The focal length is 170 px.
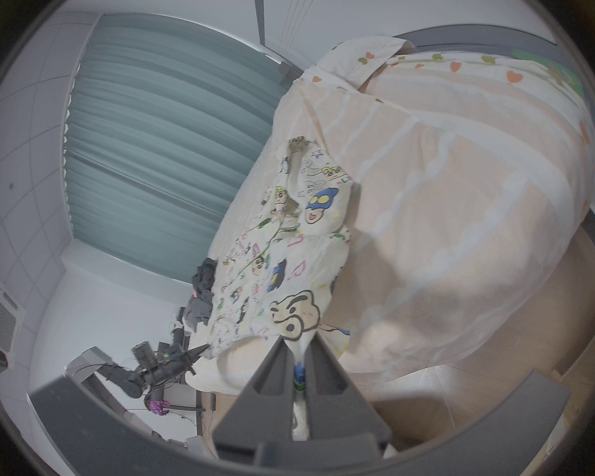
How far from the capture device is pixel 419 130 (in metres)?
0.15

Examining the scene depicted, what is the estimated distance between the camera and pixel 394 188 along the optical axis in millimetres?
168

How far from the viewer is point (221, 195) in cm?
178.3

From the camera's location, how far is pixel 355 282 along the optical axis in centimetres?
17.4

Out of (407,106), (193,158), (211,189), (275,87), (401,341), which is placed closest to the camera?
(401,341)

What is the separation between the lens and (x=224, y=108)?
4.059 ft

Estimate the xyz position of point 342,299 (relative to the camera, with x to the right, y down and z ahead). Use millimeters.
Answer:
(50, 67, 177)

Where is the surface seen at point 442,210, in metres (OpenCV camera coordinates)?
(0.126, -0.025, 0.119)

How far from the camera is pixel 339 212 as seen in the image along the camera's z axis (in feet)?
0.62

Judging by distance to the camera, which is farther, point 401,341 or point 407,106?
point 407,106

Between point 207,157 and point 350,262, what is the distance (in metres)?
1.83

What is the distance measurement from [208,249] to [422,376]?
8.198ft

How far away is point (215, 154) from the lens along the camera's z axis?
4.887ft

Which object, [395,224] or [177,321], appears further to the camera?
[177,321]

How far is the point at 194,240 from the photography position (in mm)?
2051

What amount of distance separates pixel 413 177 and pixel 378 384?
0.702 feet

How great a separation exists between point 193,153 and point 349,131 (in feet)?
5.76

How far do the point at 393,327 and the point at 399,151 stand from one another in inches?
7.58

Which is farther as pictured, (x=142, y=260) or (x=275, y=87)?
(x=142, y=260)

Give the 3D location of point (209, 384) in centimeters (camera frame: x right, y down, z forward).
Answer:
(-36.6, 60.7, 50.4)

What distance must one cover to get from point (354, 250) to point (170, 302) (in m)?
3.08

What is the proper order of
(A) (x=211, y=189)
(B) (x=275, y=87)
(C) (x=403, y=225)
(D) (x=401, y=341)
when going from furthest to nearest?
1. (A) (x=211, y=189)
2. (B) (x=275, y=87)
3. (C) (x=403, y=225)
4. (D) (x=401, y=341)

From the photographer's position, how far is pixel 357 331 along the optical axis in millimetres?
150
